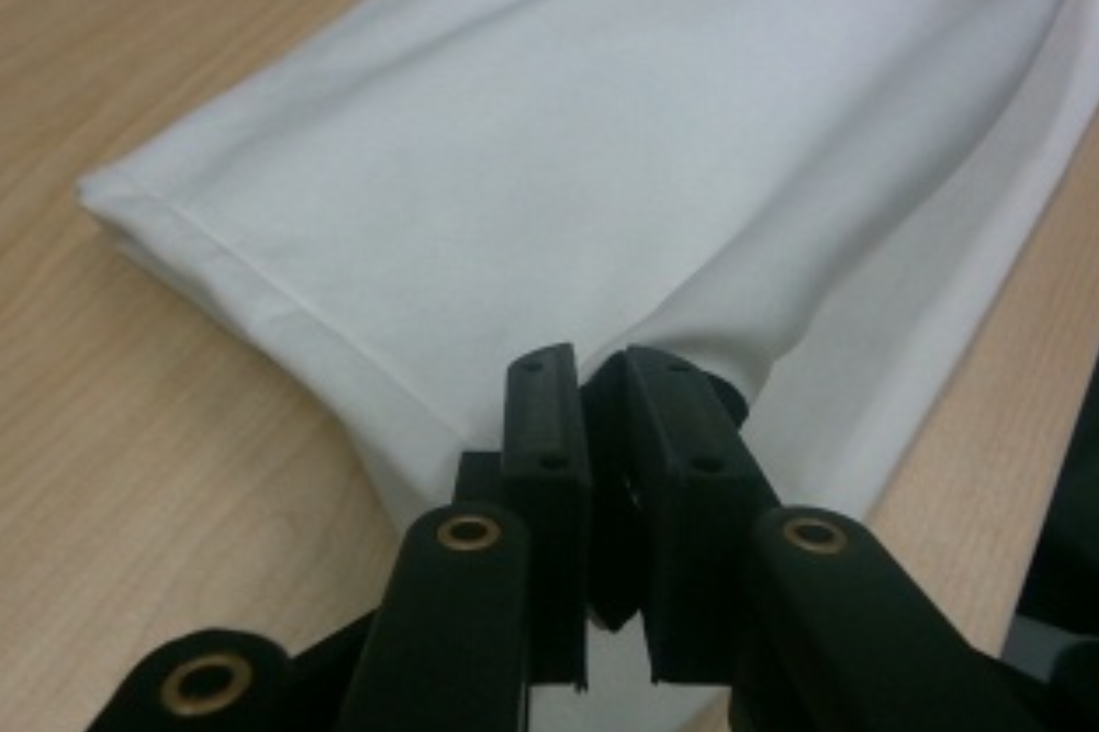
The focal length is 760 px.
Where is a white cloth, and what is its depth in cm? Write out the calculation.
Location: (666, 138)
Endpoints: (106, 224), (1030, 224)
Apparent size = 1030 - 106 = 924 px
Physical size ≈ 22.8 cm
Depth = focal length * physical size / apparent size = 760 * 22.8 / 924 = 18.8 cm
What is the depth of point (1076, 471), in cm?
32.1
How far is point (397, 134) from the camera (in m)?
0.192
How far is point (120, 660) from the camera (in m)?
0.137
